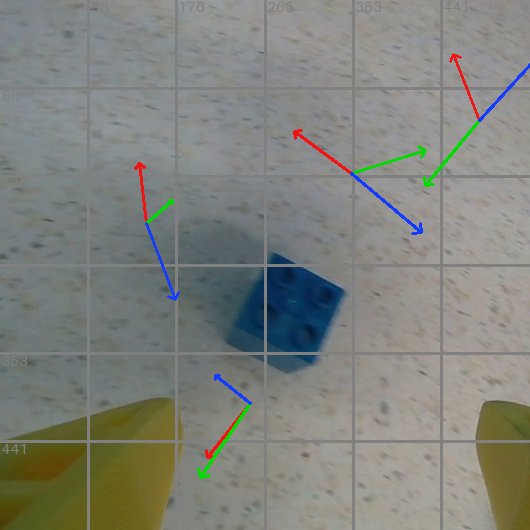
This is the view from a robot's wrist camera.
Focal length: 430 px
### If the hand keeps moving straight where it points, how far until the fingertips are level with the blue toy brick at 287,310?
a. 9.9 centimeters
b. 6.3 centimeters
b.

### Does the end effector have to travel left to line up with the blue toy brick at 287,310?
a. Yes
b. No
a.

